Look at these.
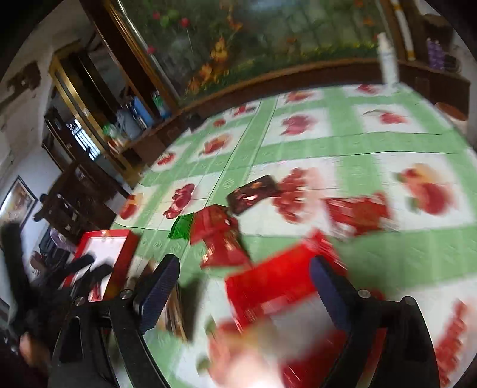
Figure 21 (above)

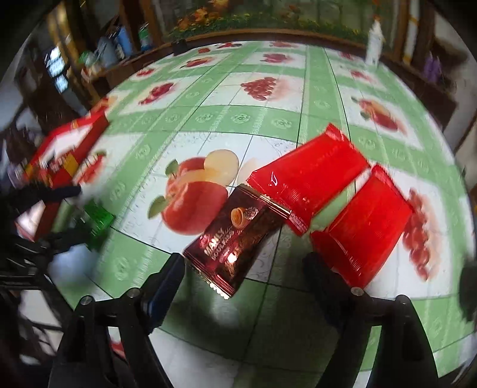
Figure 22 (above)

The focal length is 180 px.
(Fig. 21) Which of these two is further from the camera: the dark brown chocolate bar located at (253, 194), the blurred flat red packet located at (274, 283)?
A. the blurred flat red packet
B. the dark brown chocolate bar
B. the dark brown chocolate bar

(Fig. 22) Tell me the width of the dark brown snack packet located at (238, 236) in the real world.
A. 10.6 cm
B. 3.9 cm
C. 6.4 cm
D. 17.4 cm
B. 3.9 cm

